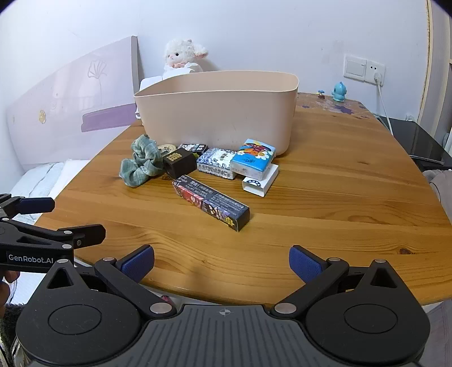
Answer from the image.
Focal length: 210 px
Q1. Suppose the robot wants the green plaid scrunchie to leave its view as fast as possible. Should it rotate the camera right or left?
A1. Right.

Q2. A list sorted from nearest to farthest from the camera puts the dark brown cube at [179, 162] before the wall socket. Is that order correct or wrong?
A2. Correct.

Q3. Moving the wall socket only sideways to close the gap with the dark brown cube at [179, 162], does it go left or right?
A3. Left.

Q4. Which edge of the photo, right or left, is the wall socket farther from?
A4. Left.

Q5. Applying a synthetic depth-of-field filter focused right near the lens, which would lose more detail, the plush lamb or the dark brown cube at [179, 162]?
A5. The plush lamb.

Q6. If this photo were rotated 90 degrees clockwise, would the plush lamb be below or above the blue figurine?
A6. Above.

